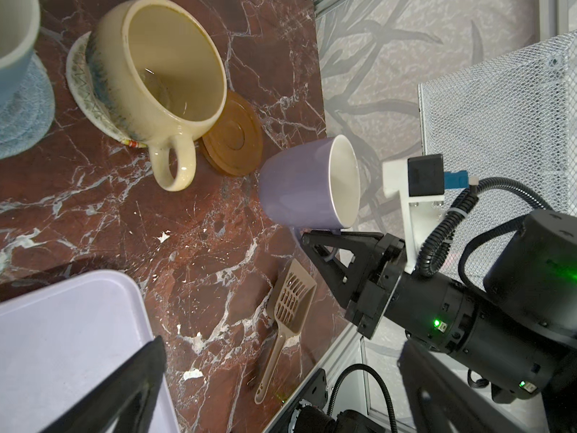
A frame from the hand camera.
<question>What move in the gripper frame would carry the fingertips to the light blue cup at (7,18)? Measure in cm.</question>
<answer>13.9 cm to the left, then 11.6 cm up, then 9.4 cm forward.</answer>
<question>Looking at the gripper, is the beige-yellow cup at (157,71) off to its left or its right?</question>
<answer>Left.</answer>
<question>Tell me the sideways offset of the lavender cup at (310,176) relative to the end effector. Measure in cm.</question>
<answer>2.9 cm to the right.</answer>
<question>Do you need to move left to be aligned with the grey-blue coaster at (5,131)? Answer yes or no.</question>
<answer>Yes.</answer>
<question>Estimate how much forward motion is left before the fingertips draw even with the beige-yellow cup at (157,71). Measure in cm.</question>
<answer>22.4 cm.</answer>
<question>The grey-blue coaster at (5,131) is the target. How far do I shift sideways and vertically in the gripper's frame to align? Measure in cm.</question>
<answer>20.1 cm to the left, then 5.9 cm up.</answer>
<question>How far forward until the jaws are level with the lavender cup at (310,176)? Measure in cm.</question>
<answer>15.5 cm.</answer>
